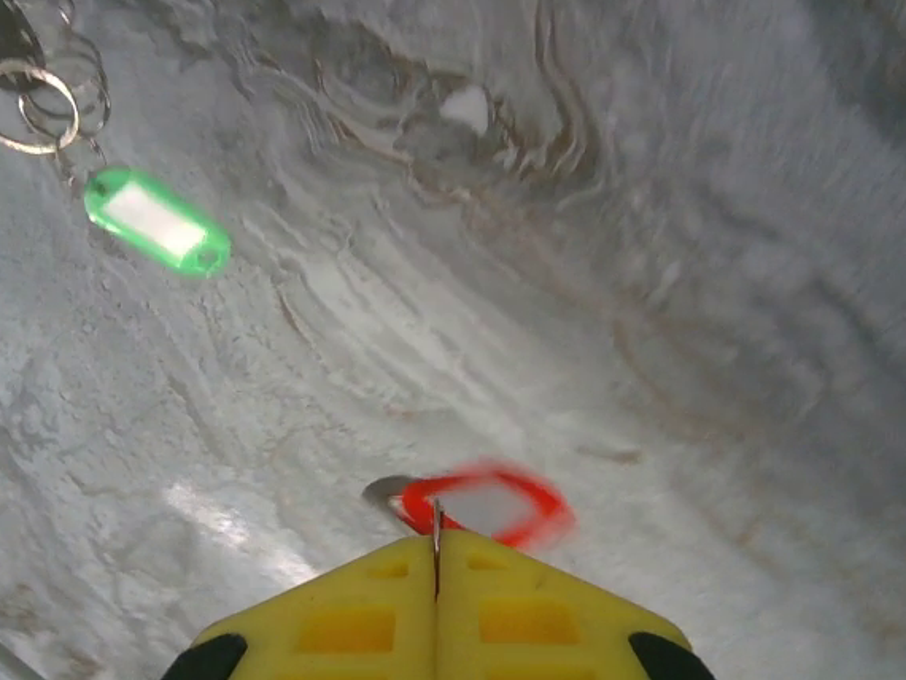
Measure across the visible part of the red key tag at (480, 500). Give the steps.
Real size ≈ 7.6 cm
Opposite edges: (374, 482), (573, 516)
Apparent size = √((573 - 374)² + (516 - 482)²) = 202 px
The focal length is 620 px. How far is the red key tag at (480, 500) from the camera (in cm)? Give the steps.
Depth = focal length · real size / apparent size = 620 · 7.6 / 202 = 23.3 cm
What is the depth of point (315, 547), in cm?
24.2
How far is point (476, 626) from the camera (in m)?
0.068
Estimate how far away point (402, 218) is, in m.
0.254
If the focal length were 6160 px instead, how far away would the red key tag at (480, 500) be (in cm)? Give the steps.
Depth = focal length · real size / apparent size = 6160 · 7.6 / 202 = 231.8 cm
